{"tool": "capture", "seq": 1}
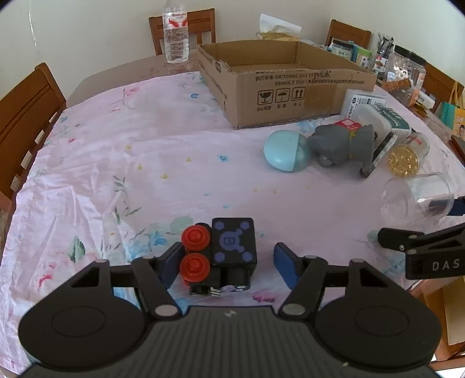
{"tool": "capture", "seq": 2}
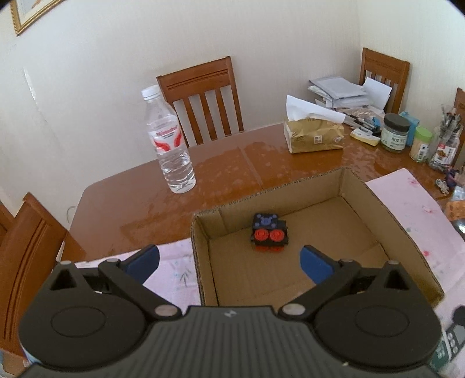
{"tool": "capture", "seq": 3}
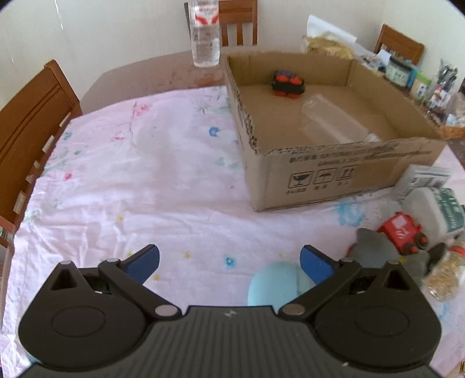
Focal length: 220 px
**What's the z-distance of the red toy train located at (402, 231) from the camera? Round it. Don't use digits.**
Fifteen centimetres.

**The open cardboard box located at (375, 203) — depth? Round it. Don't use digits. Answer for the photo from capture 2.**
Twenty-five centimetres.

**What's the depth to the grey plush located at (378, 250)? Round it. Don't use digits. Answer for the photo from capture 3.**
Fourteen centimetres.

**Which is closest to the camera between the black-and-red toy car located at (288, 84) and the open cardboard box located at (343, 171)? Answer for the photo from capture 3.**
The open cardboard box.

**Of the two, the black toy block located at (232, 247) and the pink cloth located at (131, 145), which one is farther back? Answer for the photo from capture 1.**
The pink cloth.

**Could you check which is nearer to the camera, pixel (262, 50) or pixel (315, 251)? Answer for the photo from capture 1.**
Pixel (315, 251).

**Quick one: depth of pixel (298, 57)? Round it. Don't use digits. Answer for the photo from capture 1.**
Forty-three centimetres.

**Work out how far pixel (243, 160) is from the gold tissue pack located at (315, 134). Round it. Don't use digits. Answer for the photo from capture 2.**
Seventeen centimetres.

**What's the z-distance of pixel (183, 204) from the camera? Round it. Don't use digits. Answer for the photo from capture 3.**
Twenty-one centimetres.

